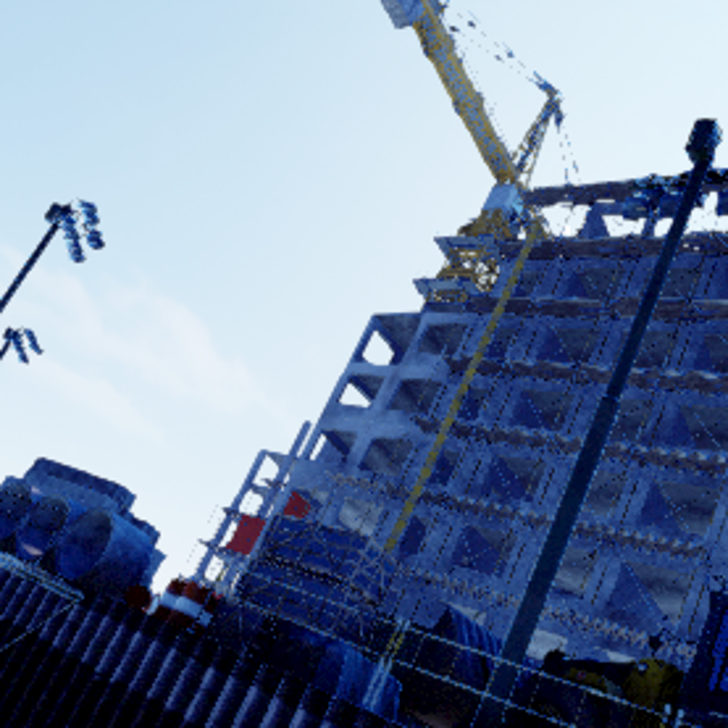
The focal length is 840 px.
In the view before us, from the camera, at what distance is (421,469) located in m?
41.5

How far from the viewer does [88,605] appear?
50.7 feet

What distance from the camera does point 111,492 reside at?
24.3m

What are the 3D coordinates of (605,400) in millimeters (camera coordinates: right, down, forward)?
(3690, 628, 13144)

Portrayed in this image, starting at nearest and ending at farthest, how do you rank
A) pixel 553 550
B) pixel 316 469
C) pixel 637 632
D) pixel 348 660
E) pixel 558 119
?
pixel 553 550, pixel 348 660, pixel 637 632, pixel 316 469, pixel 558 119

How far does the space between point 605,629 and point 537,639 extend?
688 cm

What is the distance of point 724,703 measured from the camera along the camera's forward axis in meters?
12.4

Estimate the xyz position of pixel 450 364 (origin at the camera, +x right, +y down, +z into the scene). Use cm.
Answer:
(469, 21, 4685)

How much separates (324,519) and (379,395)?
8210mm

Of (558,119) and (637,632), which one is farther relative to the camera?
(558,119)

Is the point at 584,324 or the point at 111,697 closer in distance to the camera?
the point at 111,697

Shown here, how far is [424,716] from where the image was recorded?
15.3m

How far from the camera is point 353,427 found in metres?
49.1

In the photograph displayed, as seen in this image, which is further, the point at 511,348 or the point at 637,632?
the point at 511,348

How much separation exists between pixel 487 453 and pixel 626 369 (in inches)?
1186

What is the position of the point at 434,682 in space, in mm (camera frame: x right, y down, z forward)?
(1315, 6005, 15352)

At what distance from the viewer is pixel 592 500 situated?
43754 mm

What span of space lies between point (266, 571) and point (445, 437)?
91.9ft

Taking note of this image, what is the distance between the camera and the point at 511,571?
38.3 m

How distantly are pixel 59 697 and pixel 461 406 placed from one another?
3345cm

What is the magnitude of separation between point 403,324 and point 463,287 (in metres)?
14.7

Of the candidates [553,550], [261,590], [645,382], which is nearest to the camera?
[553,550]

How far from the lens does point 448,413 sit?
140 feet
